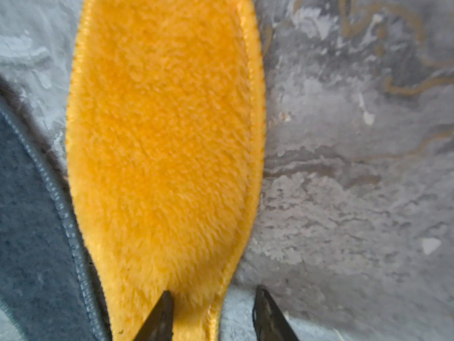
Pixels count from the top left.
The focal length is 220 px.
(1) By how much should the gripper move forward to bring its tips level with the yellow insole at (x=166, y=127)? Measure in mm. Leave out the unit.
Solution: 15
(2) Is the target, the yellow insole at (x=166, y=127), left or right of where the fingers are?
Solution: left
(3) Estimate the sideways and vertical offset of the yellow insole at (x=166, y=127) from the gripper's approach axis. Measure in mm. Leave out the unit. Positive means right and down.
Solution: -18, -68
